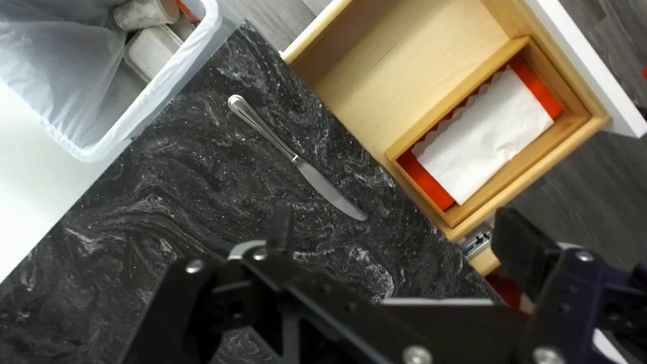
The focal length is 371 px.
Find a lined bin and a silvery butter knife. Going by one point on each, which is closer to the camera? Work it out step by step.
Lined bin: pixel (171, 81), depth ≈ 62.7 cm
Silvery butter knife: pixel (321, 182), depth ≈ 48.0 cm
Comparison: 48.0 < 62.7
Closer to the camera: silvery butter knife
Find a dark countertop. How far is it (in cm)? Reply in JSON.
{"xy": [151, 206], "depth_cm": 49.9}
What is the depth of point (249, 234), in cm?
50.6
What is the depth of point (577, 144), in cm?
53.7
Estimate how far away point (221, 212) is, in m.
0.498
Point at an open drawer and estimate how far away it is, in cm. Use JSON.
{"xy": [405, 70], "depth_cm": 59.0}
